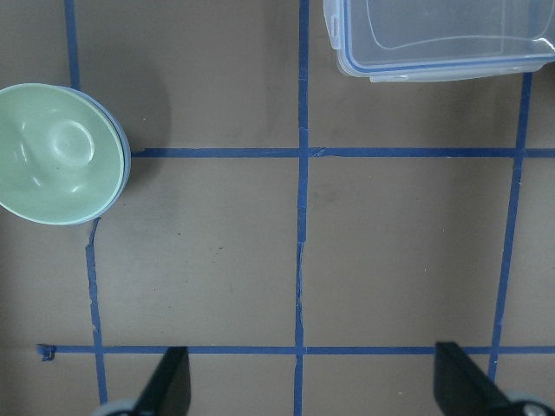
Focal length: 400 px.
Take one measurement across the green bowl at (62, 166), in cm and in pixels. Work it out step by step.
True size ≈ 13.3 cm
Edge pixels: (62, 87), (62, 224)
Size in pixels = 224 - 87 = 137 px
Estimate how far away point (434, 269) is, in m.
0.47
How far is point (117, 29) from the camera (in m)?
0.42
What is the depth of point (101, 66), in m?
0.43
